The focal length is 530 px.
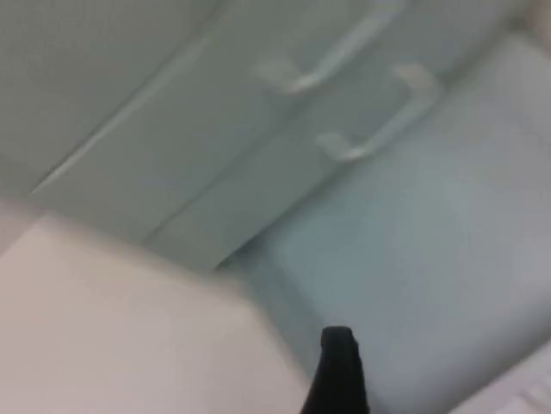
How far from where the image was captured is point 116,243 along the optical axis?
0.29 meters

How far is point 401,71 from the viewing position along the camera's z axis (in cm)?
31.4

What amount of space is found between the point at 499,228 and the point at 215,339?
0.25 m

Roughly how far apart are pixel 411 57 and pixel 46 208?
0.22 metres

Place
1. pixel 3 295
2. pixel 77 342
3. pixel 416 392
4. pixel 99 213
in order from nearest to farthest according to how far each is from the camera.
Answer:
1. pixel 99 213
2. pixel 416 392
3. pixel 77 342
4. pixel 3 295

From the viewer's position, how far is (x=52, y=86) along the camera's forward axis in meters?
0.21

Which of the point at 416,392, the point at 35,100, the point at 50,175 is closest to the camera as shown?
the point at 35,100

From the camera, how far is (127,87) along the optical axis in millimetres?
230

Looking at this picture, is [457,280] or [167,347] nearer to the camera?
[457,280]

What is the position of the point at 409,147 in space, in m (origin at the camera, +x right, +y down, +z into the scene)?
(0.109, -0.057, 0.443)

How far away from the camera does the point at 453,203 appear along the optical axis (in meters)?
0.42

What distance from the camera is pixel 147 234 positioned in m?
0.30

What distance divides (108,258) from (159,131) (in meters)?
0.33

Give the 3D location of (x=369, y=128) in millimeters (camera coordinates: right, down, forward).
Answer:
(58, -56, 337)

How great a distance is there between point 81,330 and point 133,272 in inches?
3.02

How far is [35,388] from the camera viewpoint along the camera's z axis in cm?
52.5

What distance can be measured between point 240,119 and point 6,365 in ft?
1.42

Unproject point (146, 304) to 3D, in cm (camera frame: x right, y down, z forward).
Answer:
(-12.7, 8.4, 51.1)

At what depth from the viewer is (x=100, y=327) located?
0.52 meters

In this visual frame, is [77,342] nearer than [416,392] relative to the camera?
No

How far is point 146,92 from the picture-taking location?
23.7cm

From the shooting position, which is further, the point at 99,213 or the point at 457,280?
the point at 457,280

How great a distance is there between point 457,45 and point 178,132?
18.0 cm
